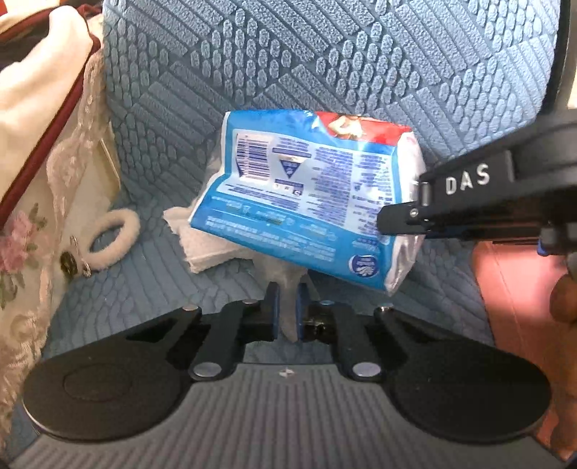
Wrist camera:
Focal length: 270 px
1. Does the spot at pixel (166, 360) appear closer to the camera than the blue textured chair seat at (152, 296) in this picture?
yes
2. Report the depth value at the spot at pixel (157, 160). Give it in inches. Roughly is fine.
That's 10 in.
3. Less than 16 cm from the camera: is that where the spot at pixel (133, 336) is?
yes
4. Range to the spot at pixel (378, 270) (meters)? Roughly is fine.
I'd say 0.13 m.
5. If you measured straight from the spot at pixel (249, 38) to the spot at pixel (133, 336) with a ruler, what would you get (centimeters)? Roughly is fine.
My estimate is 19 cm.
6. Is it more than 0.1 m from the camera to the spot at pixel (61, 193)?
yes
